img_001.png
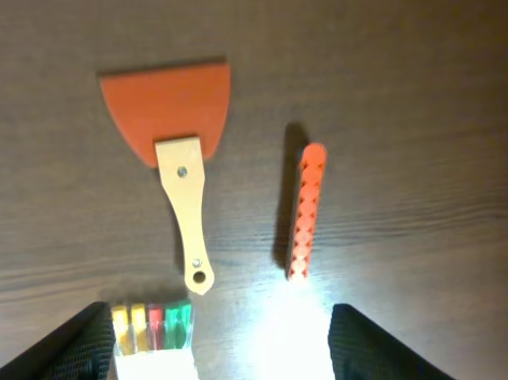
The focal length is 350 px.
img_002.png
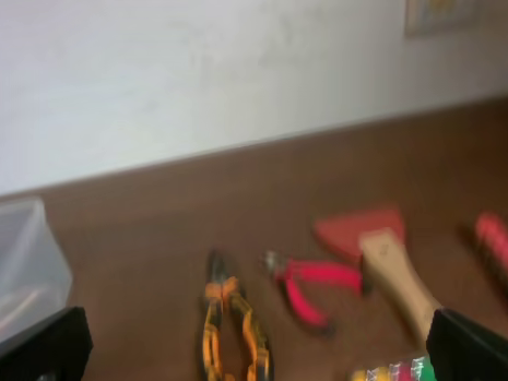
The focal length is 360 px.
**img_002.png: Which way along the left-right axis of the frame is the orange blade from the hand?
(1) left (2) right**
2

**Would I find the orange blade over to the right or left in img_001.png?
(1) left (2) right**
1

